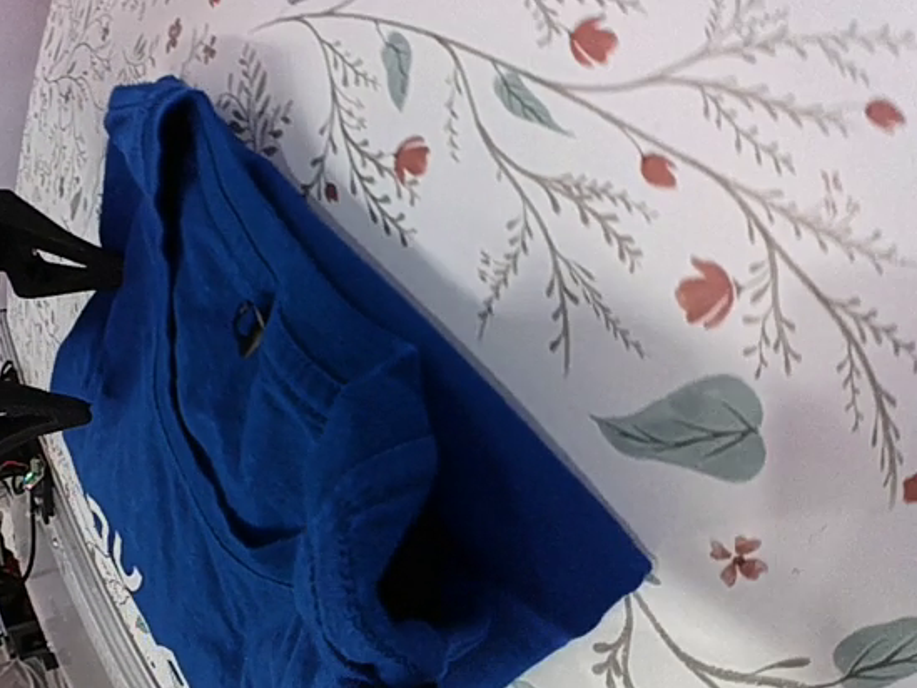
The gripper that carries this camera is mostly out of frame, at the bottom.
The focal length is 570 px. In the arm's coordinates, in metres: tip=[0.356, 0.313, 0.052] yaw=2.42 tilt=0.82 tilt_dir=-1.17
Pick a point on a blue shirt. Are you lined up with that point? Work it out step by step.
Blue shirt: pixel (405, 570)
Spot straight below the gripper: (514, 604)
Error right in the image: about -0.021 m
Error up in the image: about 0.008 m
Image right, in the arm's axes = (cos(yaw), sin(yaw)) = (cos(2.42), sin(2.42)) = (-0.751, 0.661)
Image up, in the arm's axes = (-sin(yaw), cos(yaw)) = (-0.661, -0.751)
Move = error right * image right + error up * image up = -0.021 * (-0.751, 0.661) + 0.008 * (-0.661, -0.751) = (0.010, -0.020) m
Target = tip + move = (0.356, 0.313) + (0.010, -0.020) = (0.366, 0.293) m
Length of the move = sqrt(0.010^2 + (-0.020)^2) = 0.022 m
Lined up (within 0.02 m)? 0.022 >= 0.02, so no
